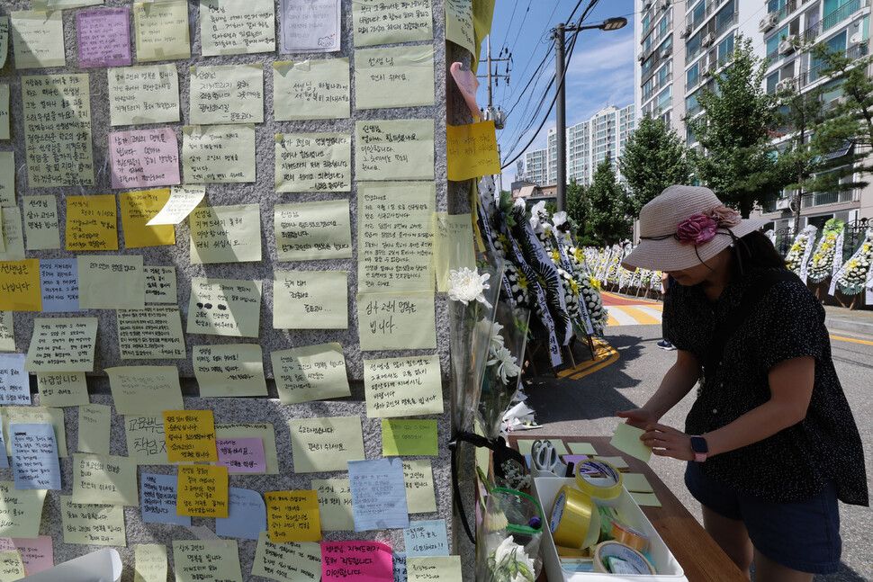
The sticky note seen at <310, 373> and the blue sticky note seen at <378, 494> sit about 5.8 in from each other.
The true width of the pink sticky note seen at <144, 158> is 2.9 in.
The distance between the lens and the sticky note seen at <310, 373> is 21.4 in.
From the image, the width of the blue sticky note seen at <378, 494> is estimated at 2.2 in.
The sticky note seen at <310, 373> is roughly 3.0 in across.
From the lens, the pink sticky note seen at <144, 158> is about 21.7 in away.
